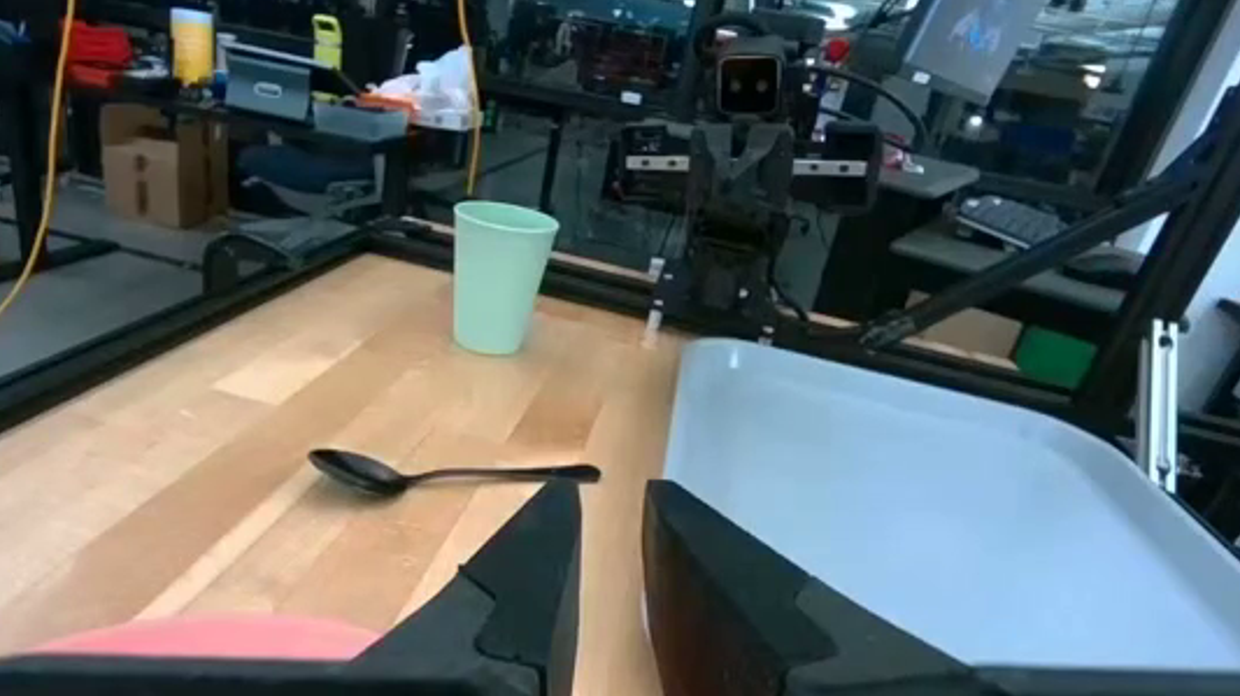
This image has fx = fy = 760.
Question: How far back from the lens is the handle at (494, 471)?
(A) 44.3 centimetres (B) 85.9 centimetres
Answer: (A)

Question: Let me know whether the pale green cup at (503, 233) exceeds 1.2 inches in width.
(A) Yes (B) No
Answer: (A)

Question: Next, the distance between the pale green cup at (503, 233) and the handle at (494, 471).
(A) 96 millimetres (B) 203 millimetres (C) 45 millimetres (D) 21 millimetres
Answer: (B)

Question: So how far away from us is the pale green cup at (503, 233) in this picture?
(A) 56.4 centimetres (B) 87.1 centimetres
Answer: (A)

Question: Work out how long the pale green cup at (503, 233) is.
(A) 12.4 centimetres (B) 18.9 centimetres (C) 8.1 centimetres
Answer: (A)

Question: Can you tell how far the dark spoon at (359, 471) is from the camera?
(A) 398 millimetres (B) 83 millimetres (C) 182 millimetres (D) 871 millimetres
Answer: (A)

